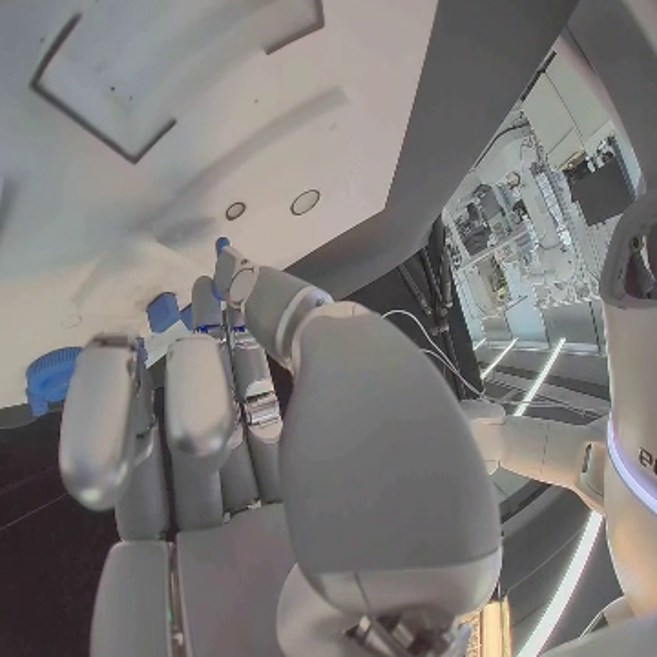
1. I want the one farther from the camera, the spot at pixel (x=433, y=263) or the spot at pixel (x=316, y=165).
The spot at pixel (x=433, y=263).
2. Which sits closer to the camera, the spot at pixel (x=380, y=141) or the spot at pixel (x=420, y=219), in this frame?
The spot at pixel (x=380, y=141).
3. How far from the camera would you say the spot at pixel (x=218, y=103) is?
Approx. 0.070 meters.
4. What's the camera depth reading for the spot at pixel (x=400, y=225)?
Approx. 0.344 meters.
5. What distance is there between the spot at pixel (x=380, y=141) and the spot at pixel (x=420, y=219)?
Approx. 0.262 meters.
6. depth from camera for the spot at pixel (x=325, y=156)
Approx. 0.132 meters.
7. how far is it the spot at pixel (x=400, y=225) to the spot at pixel (x=218, y=103)
Approx. 0.313 meters.
